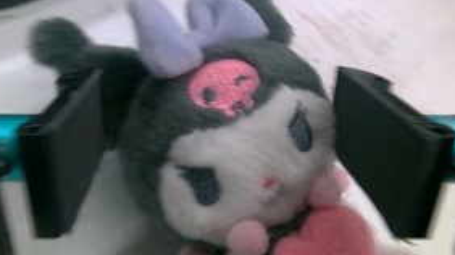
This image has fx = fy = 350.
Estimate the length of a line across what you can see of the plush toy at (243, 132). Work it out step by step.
Physical size ≈ 5.8 cm
Endpoints: (134, 195), (322, 88)
Apparent size = √((322 - 134)² + (195 - 88)²) = 216 px
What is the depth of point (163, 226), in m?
0.089
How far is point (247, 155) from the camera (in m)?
0.082
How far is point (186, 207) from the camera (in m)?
0.083
